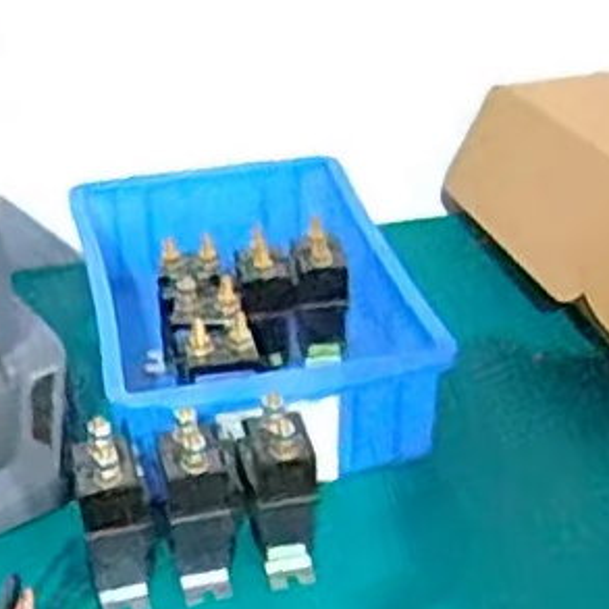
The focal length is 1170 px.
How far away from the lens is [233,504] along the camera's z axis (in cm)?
55.3

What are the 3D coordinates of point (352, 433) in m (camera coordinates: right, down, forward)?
(0.025, 0.068, 0.613)

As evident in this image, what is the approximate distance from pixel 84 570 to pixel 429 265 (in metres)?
0.330

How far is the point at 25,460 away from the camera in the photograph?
56.5 cm

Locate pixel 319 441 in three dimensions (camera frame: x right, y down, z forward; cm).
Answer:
(0.8, 7.2, 61.4)

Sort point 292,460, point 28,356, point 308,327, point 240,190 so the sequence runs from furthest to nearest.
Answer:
point 240,190, point 308,327, point 28,356, point 292,460

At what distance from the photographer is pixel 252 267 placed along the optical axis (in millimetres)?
670

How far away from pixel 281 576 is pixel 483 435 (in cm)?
14.7

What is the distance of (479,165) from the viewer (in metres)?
0.795

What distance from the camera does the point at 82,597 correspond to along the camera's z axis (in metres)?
0.542

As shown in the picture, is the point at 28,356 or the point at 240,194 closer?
the point at 28,356

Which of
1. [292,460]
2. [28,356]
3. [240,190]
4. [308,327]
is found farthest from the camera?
[240,190]

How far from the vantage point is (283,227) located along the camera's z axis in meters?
0.759

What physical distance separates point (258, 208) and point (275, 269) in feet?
0.336

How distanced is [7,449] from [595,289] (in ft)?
1.100

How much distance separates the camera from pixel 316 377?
0.608m

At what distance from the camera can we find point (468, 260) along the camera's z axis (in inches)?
30.93

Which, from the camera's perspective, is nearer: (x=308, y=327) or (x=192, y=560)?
(x=192, y=560)

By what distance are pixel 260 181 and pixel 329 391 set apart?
0.662ft

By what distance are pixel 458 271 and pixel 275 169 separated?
13.7cm

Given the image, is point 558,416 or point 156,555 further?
point 558,416

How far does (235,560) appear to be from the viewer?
1.840ft

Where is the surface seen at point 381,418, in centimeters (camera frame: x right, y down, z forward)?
(4.0, 6.0, 61.1)
